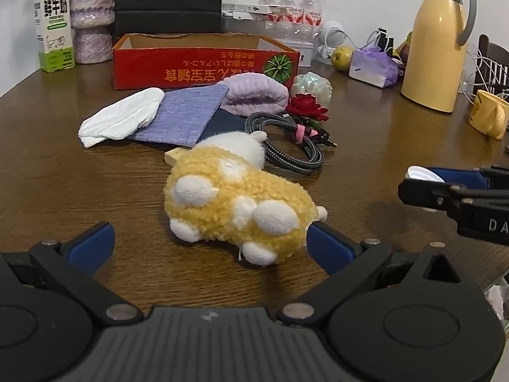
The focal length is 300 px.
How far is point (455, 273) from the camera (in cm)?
6.3
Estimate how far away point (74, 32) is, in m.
0.660
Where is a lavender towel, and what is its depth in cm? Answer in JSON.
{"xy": [186, 111], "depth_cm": 32.8}
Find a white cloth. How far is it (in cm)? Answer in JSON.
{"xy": [119, 120], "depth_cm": 32.8}
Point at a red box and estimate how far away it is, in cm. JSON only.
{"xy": [188, 60], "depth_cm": 48.5}
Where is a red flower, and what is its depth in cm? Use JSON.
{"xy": [303, 105], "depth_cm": 37.8}
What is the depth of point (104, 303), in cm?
6.2
